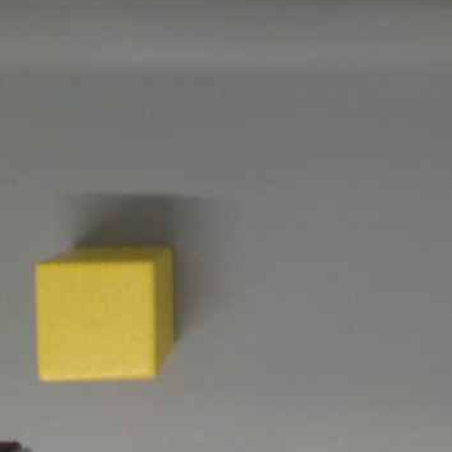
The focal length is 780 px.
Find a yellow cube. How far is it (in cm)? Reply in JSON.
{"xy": [102, 297], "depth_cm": 29.2}
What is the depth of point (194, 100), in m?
0.332
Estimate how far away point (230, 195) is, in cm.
33.4
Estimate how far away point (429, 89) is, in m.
0.331
